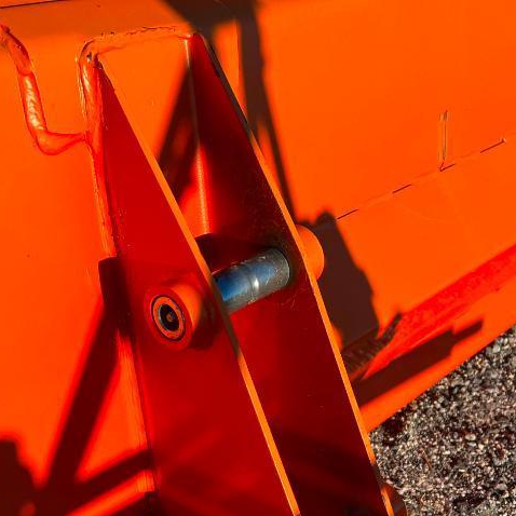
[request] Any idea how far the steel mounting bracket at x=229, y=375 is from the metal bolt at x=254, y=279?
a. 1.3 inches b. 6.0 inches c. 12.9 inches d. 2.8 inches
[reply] d.
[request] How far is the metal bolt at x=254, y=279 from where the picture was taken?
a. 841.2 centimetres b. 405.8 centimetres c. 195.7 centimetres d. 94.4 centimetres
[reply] d.
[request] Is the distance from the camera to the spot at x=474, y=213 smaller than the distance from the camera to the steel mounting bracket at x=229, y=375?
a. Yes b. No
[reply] b.
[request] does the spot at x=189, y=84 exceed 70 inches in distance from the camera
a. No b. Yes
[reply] a.
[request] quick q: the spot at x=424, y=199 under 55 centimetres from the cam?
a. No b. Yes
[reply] a.
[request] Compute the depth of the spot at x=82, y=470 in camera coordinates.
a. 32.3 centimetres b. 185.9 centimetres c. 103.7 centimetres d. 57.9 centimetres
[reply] c.
